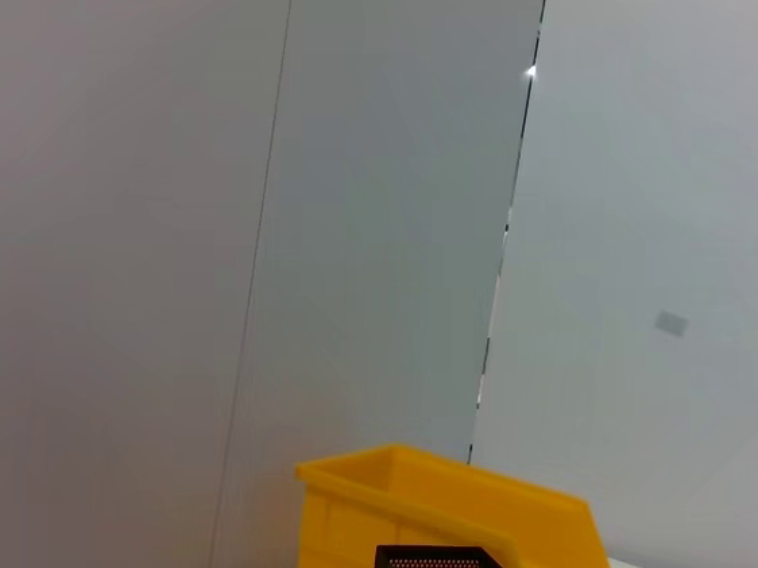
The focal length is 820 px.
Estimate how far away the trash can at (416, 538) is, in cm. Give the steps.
Real size: about 22.6 cm
Edge pixels: (300, 538), (599, 538)
Size in the image = 599 - 300 = 299 px
Distance from the camera = focal length * real size / size in the image = 820 * 22.6 / 299 = 62.0 cm
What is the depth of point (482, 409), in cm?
95.8
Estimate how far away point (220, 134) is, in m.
0.558
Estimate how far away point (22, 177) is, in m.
0.445
